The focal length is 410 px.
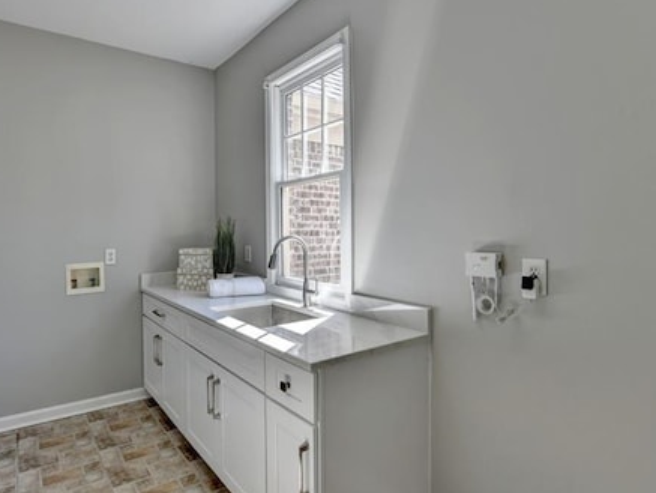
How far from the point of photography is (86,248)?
9.24ft

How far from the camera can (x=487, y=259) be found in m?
1.52

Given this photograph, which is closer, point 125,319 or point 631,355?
point 631,355

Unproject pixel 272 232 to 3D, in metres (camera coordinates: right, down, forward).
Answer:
(-0.39, -0.10, 2.79)

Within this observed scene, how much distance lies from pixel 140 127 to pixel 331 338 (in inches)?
93.8

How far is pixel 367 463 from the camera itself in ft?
4.98

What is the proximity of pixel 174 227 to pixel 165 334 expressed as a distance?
960 mm

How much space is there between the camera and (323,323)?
74.3 inches

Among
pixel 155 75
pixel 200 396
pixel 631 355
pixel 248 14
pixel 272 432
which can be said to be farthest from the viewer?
pixel 155 75

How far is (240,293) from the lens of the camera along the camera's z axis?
2628 millimetres

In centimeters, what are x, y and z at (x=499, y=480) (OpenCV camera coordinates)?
(61, 84, 157)

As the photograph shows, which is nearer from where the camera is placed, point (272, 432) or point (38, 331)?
point (272, 432)

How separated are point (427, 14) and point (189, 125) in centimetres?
218

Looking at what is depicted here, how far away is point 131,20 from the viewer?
254 cm

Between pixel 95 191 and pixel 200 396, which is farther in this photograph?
pixel 95 191

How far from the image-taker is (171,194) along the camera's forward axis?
3.20 metres

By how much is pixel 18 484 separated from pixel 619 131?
9.70 feet

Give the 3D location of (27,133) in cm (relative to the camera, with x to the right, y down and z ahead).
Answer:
(-201, -76, 257)

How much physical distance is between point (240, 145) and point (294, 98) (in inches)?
25.7

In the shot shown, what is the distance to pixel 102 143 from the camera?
2862 mm

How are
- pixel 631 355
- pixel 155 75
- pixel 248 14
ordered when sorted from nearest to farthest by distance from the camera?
pixel 631 355
pixel 248 14
pixel 155 75

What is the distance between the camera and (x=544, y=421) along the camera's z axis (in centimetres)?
145

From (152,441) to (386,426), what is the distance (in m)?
1.64
